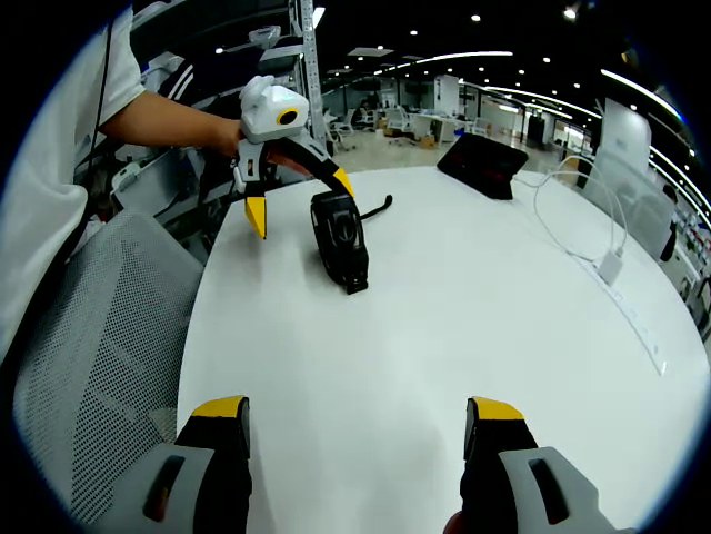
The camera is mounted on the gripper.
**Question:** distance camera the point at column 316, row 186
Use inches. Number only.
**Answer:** 19.5

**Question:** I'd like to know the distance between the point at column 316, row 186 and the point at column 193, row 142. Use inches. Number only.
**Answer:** 11.8

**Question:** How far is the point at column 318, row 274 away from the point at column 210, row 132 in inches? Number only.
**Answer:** 10.2

